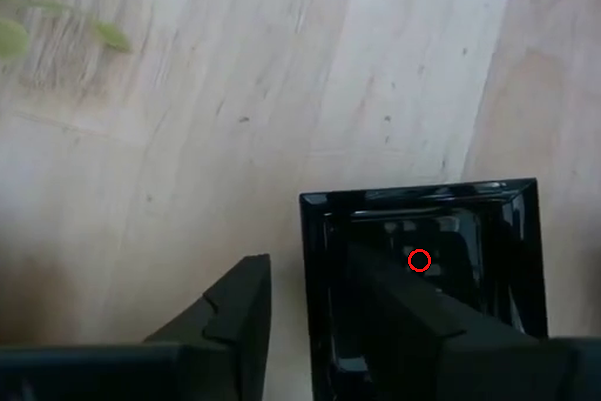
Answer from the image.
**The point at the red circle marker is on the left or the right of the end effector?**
right

